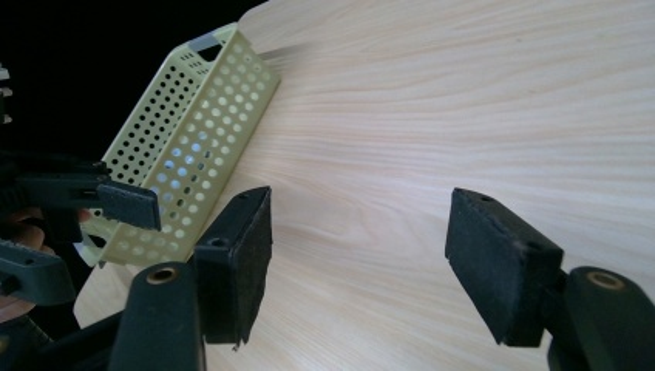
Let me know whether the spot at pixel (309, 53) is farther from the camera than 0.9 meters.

no

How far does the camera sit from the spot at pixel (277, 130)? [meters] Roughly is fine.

around 0.38 meters

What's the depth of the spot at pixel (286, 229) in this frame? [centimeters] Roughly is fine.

around 29 centimeters

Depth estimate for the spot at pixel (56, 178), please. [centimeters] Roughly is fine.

around 20 centimeters

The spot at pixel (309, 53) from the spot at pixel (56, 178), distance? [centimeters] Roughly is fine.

around 30 centimeters

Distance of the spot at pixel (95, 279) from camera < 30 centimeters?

no

